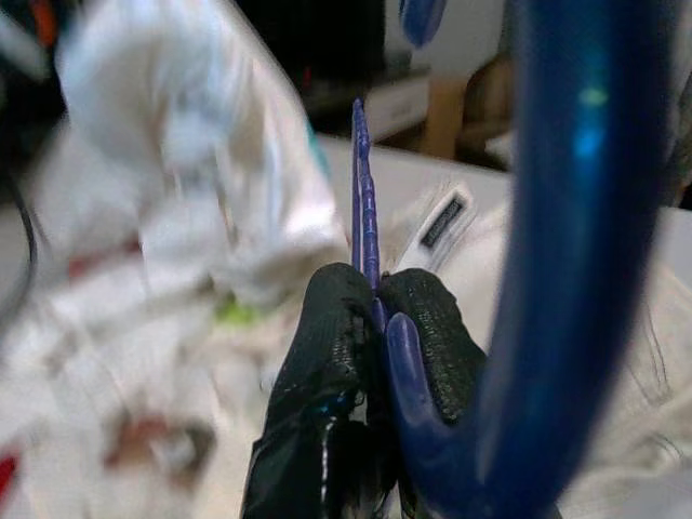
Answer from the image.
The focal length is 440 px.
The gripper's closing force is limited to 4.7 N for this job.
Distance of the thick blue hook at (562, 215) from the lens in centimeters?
around 5.8 centimetres
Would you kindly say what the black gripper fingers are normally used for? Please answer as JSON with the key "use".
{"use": "gripping and holding objects"}
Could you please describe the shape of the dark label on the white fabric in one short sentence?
The dark label is a narrow rectangle.
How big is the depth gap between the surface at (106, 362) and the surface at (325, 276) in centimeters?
around 19.0 centimetres
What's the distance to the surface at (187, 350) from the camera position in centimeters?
around 28.6 centimetres
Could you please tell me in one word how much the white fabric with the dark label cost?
Unknown
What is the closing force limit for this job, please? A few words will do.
4.7 N
